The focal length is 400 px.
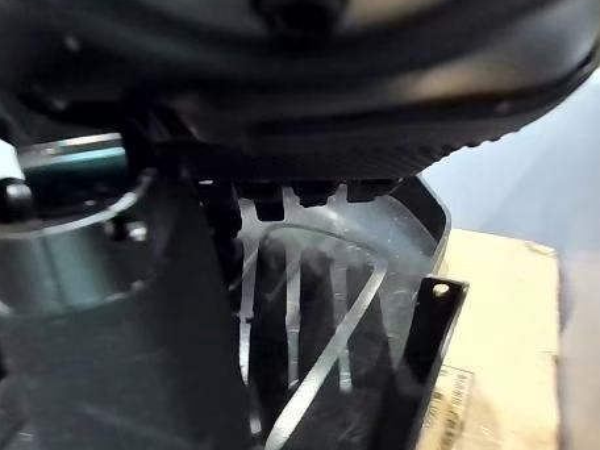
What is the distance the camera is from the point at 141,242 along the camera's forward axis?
54 mm

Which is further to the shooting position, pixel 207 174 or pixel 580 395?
pixel 580 395

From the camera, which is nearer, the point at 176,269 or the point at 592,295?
the point at 176,269

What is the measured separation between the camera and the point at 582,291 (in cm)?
17.9

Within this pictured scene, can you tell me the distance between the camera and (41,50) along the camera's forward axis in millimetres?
51

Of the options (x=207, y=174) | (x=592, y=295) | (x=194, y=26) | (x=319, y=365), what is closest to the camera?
(x=194, y=26)

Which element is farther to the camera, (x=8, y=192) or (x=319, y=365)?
(x=319, y=365)

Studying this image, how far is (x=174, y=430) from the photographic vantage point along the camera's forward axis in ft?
0.193

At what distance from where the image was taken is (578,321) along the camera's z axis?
0.173m

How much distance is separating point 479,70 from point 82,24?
0.047 m

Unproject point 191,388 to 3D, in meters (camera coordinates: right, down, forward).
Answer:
(-0.018, 0.026, 0.060)

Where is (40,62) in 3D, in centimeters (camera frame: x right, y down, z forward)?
(-3.4, -2.1, 5.3)

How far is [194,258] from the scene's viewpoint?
6.2 centimetres

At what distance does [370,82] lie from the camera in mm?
52

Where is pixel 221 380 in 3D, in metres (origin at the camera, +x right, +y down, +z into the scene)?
(-0.014, 0.027, 0.065)

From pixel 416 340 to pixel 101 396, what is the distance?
0.093 metres

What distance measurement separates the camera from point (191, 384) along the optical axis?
0.060 m

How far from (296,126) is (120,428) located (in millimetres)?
52

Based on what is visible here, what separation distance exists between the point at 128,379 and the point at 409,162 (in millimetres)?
58

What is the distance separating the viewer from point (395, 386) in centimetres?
11.1

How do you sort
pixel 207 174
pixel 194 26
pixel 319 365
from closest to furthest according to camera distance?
pixel 194 26, pixel 207 174, pixel 319 365
